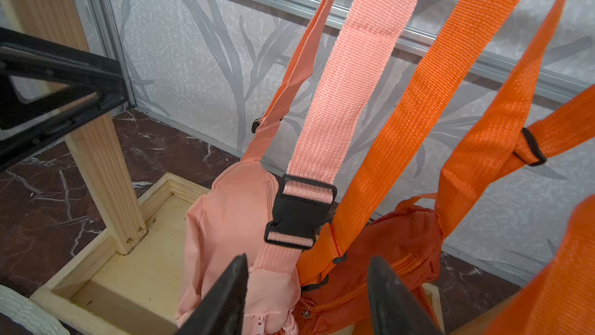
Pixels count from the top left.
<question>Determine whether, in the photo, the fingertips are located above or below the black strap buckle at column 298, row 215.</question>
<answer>The fingertips appear below the black strap buckle at column 298, row 215 in the photo.</answer>
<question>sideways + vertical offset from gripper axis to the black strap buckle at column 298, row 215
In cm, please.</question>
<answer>It's 0.8cm left and 4.3cm down in the gripper's frame.</answer>
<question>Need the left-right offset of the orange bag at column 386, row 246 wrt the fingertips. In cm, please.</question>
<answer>About 12.3cm right, I think.</answer>
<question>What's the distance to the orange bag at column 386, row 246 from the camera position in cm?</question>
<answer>Its depth is about 35.6cm.</answer>
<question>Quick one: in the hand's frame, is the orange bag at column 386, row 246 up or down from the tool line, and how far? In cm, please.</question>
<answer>In gripper coordinates, the vertical correction needed to align with the orange bag at column 386, row 246 is 21.7cm down.</answer>
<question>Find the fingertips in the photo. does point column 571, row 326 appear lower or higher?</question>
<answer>Point column 571, row 326 is lower in the photo.</answer>
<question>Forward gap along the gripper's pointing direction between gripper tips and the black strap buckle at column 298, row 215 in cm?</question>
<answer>Looks like 7.0cm.</answer>
